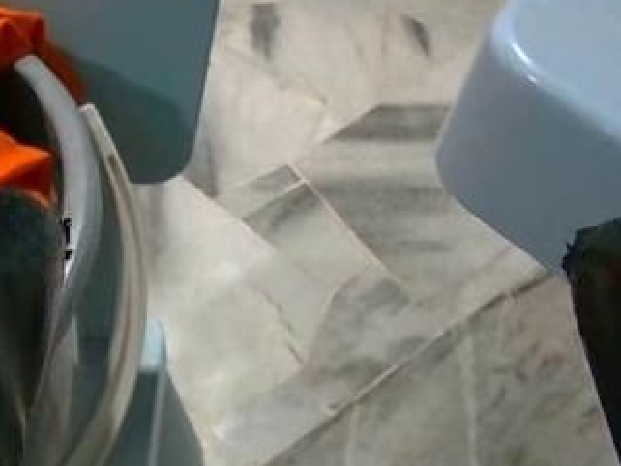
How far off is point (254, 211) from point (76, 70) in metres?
0.666

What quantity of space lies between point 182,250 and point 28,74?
690 mm

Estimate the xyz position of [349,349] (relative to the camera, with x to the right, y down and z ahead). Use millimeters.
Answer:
(47, 148, 1002)

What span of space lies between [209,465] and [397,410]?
234 mm

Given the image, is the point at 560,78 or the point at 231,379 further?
the point at 231,379

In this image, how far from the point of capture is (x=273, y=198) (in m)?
1.147

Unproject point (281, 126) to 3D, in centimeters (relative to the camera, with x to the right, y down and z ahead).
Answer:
(-4.8, -16.8, 124.2)

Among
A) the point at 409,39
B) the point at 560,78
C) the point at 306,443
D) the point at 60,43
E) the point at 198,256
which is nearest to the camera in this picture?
the point at 560,78

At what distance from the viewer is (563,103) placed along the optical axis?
16.8cm

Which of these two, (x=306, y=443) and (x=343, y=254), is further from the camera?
(x=343, y=254)

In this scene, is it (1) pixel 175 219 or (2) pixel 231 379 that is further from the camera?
(1) pixel 175 219

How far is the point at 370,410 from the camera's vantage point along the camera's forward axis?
37.49 inches

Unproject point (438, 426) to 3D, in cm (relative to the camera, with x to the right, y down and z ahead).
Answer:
(15.0, 23.1, 94.9)

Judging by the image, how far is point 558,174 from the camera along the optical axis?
0.177 m

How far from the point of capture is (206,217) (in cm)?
111.2

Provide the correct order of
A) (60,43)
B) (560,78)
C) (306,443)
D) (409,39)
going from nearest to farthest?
(560,78) → (60,43) → (306,443) → (409,39)

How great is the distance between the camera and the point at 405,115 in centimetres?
128.3

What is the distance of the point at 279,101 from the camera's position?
50.27 inches

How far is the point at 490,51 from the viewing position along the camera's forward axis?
17.7 centimetres

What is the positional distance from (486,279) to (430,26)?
56.8 centimetres

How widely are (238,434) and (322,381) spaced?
12.3 centimetres

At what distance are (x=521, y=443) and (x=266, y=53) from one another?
0.766m

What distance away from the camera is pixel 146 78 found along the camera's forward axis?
0.473m
